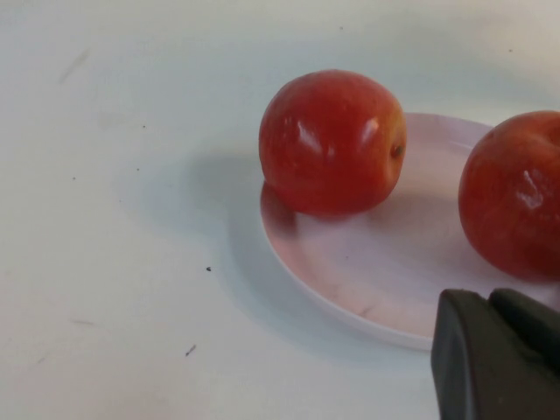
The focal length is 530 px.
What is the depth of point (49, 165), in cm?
34.7
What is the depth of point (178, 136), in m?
0.372
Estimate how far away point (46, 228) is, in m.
0.303
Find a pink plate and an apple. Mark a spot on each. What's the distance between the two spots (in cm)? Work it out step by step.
Pink plate: at (376, 267), depth ≈ 27.6 cm
Apple: at (510, 178), depth ≈ 23.4 cm
Gap in the image plane ≈ 6.6 cm
Depth gap = 27.6 - 23.4 = 4.2 cm
Total distance = √(gap in the image plane² + depth gap²) = √(6.6² + 4.2²) = 7.8 cm
